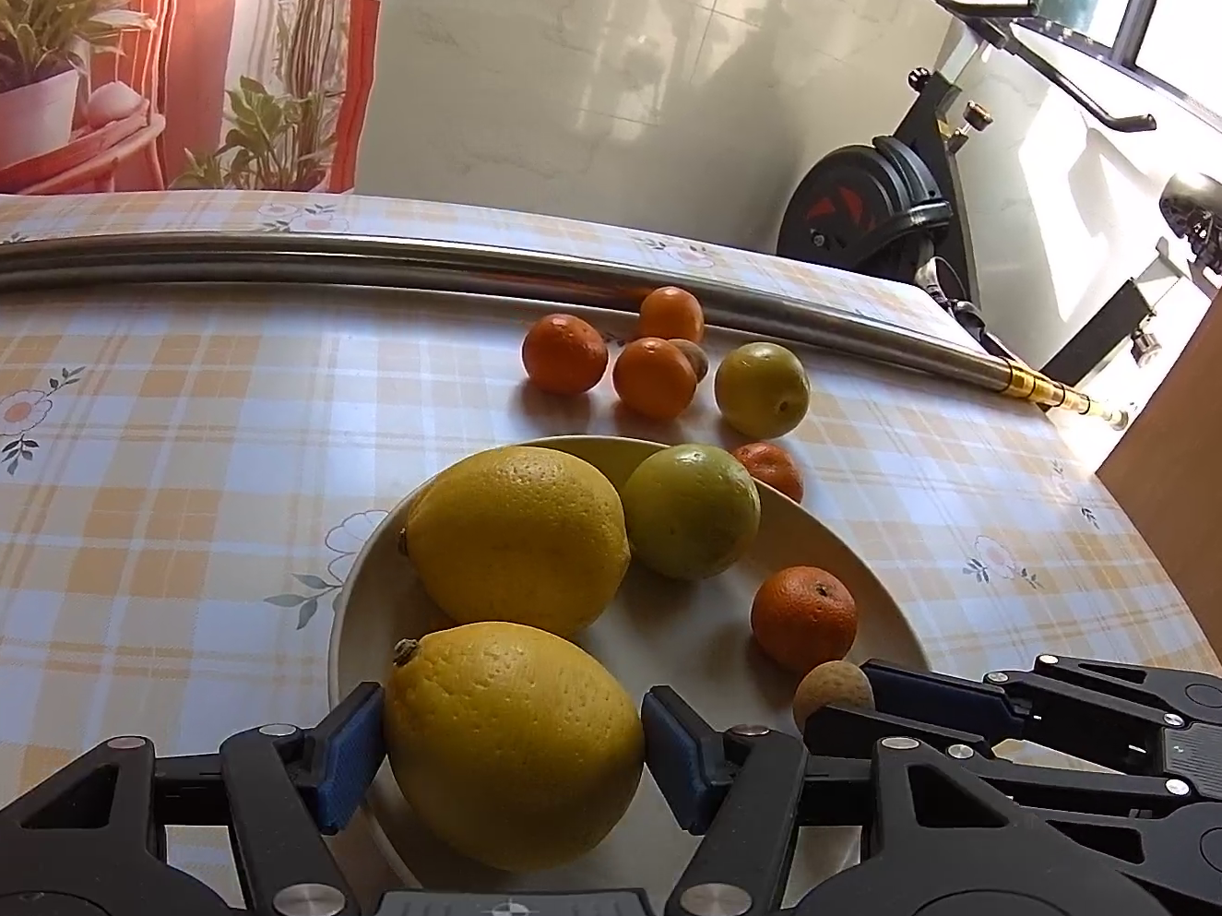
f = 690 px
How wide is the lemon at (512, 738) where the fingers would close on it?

1.9 in.

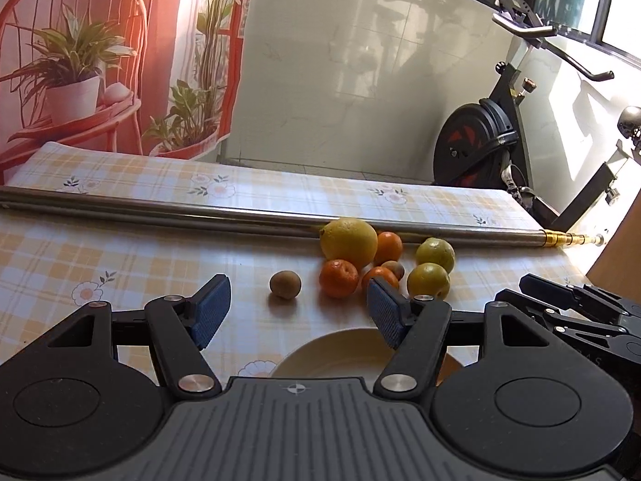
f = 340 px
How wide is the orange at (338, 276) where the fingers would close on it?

1.5 in.

